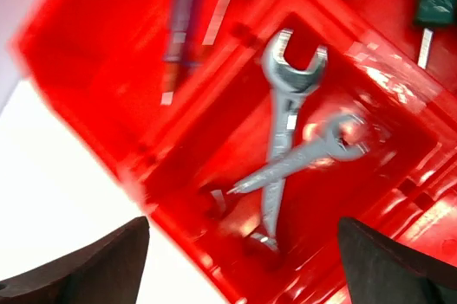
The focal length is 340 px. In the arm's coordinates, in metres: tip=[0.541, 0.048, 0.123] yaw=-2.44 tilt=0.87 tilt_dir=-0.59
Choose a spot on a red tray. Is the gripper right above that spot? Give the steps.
Red tray: at (441, 176)
Where the gripper would land: (291, 202)
Error right in the image ~ 0.089 m
Error up in the image ~ 0.022 m
Image right, in the arm's axes = (cos(yaw), sin(yaw)) = (cos(-2.44), sin(-2.44)) = (-0.764, -0.645)
Image up, in the arm's axes = (-sin(yaw), cos(yaw)) = (0.645, -0.764)
Move = error right * image right + error up * image up = 0.089 * (-0.764, -0.645) + 0.022 * (0.645, -0.764) = (-0.054, -0.074) m
New position = tip + move = (0.541, 0.048) + (-0.054, -0.074) = (0.487, -0.026) m
Distance to move = sqrt((-0.054)**2 + (-0.074)**2) = 0.092 m
Lined up (within 0.02 m)? 0.092 >= 0.02, so no
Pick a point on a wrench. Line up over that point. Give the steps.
Wrench: at (292, 85)
Where the gripper would land: (291, 202)
Error right in the image ~ 0.013 m
Error up in the image ~ 0.074 m
Image right, in the arm's axes = (cos(yaw), sin(yaw)) = (cos(-2.44), sin(-2.44)) = (-0.764, -0.645)
Image up, in the arm's axes = (-sin(yaw), cos(yaw)) = (0.645, -0.764)
Move = error right * image right + error up * image up = 0.013 * (-0.764, -0.645) + 0.074 * (0.645, -0.764) = (0.038, -0.065) m
New position = tip + move = (0.541, 0.048) + (0.038, -0.065) = (0.579, -0.017) m
Distance to move = sqrt(0.038**2 + (-0.065)**2) = 0.075 m
Lined up to begin with (within 0.02 m)? 0.075 >= 0.02, so no
